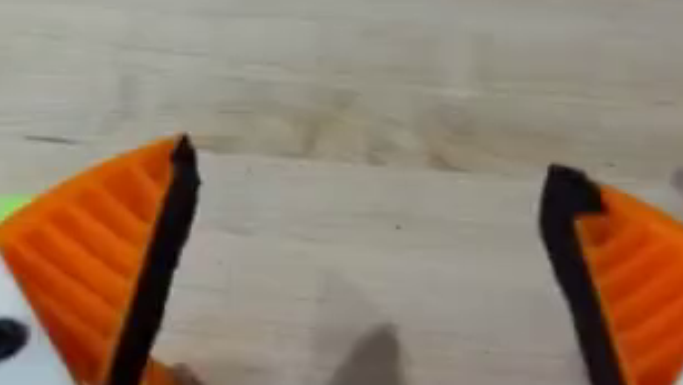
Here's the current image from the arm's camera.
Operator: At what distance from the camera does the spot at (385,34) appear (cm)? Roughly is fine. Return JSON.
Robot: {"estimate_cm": 47}
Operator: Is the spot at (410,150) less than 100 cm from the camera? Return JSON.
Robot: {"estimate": true}
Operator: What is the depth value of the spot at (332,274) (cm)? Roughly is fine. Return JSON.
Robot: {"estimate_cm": 42}
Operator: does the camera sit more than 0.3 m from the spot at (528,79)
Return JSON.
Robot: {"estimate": true}
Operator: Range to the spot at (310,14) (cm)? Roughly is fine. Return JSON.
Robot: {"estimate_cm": 48}
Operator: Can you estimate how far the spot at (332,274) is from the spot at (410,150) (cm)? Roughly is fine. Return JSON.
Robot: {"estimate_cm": 8}
